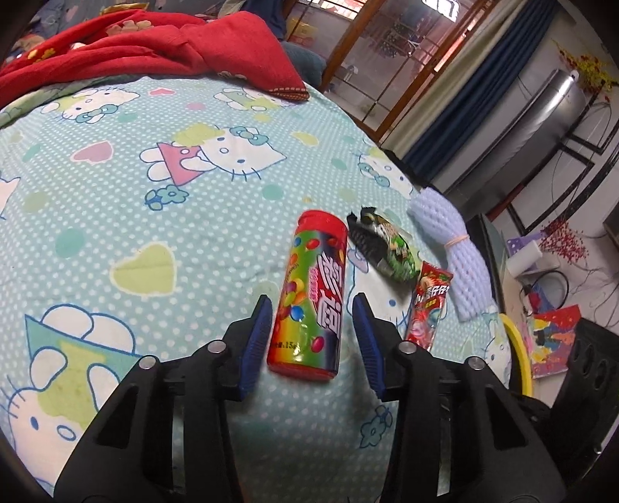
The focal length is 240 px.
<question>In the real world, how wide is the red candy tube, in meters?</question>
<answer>0.030 meters</answer>
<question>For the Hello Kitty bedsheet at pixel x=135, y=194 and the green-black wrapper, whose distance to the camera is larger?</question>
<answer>the green-black wrapper</answer>
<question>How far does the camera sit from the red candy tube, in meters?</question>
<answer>0.108 meters</answer>
